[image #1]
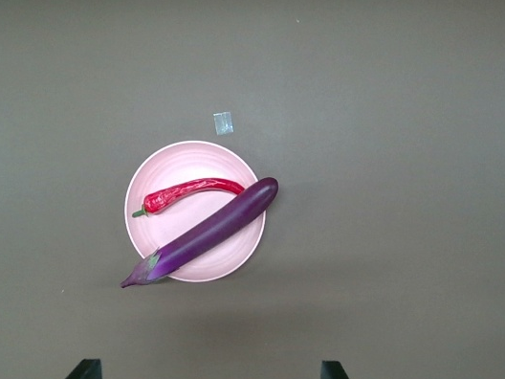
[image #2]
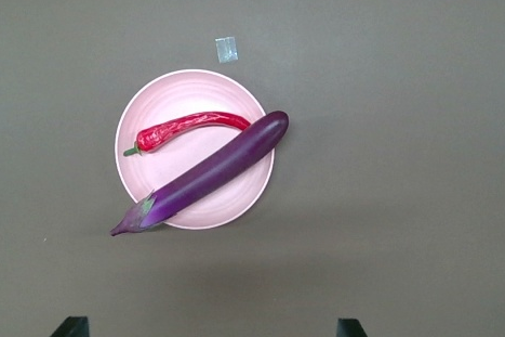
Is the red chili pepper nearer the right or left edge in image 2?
left
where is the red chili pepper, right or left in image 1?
left
